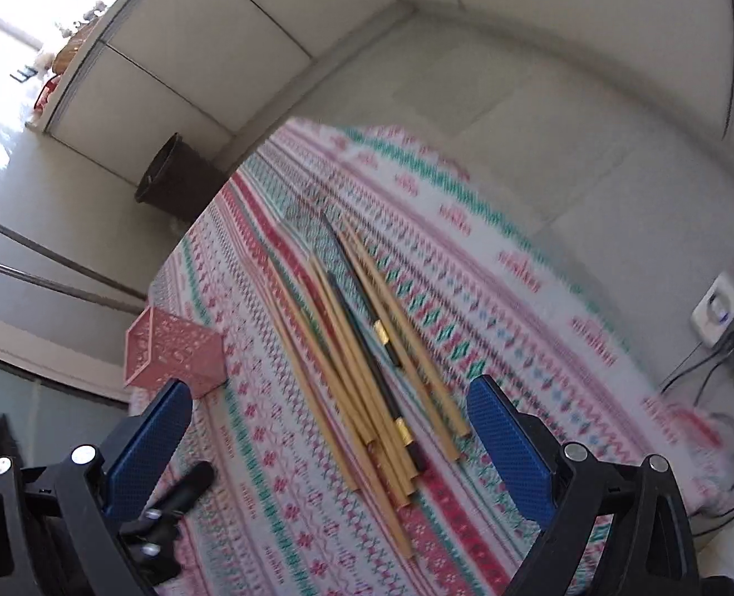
the spot at pixel [133, 112] z-depth: 842 millimetres
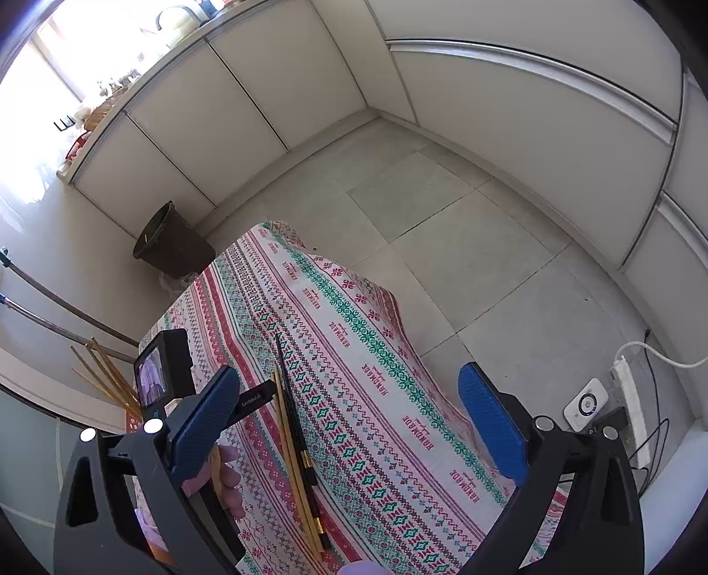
the spot at pixel [159, 189] z-depth: 884 millimetres
